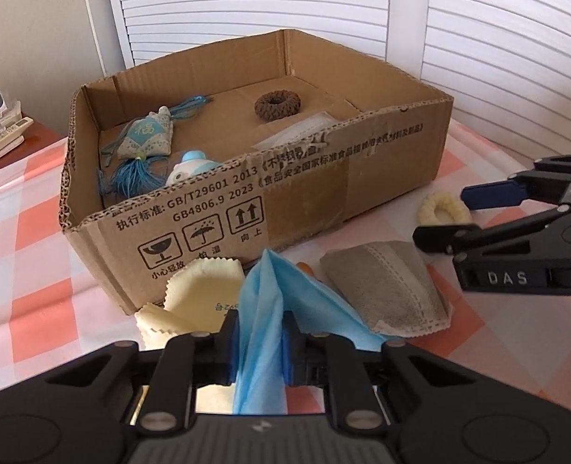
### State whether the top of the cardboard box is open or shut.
Open

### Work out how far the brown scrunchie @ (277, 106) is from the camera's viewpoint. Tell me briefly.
Close to 30.9 centimeters.

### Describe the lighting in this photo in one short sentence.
The scene is brightly and fairly evenly lit.

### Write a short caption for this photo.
Robot gripper holding blue fabric beside a box

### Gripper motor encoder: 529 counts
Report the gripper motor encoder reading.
529 counts

